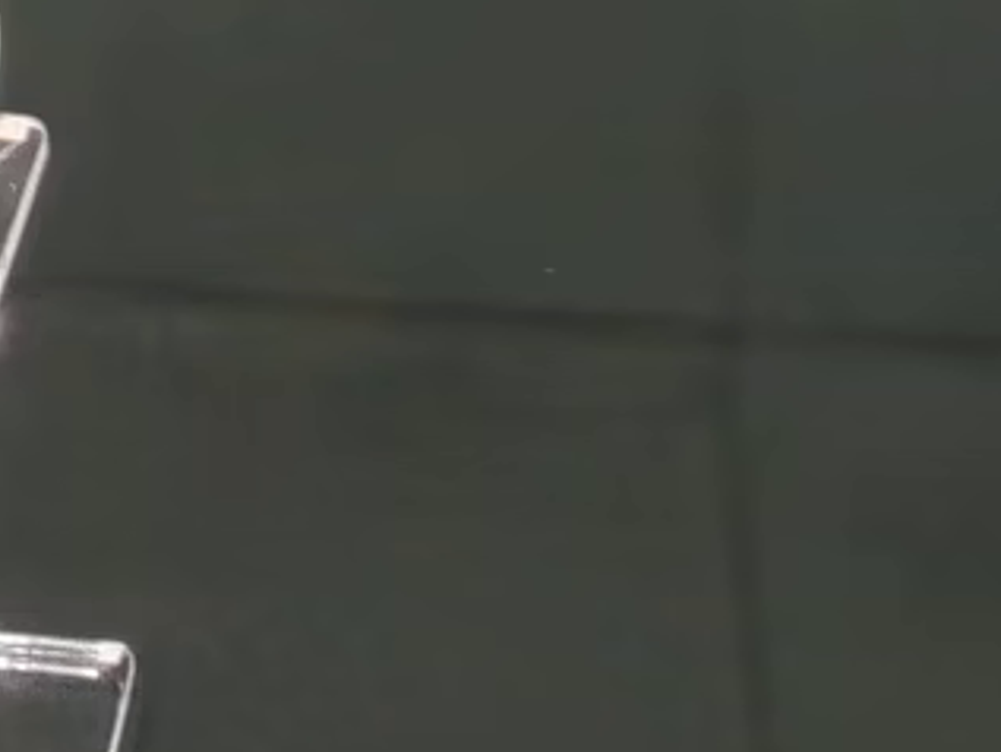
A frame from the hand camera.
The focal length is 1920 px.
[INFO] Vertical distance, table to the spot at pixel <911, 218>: 0.0 centimeters
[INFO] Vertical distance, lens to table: 41.3 centimeters
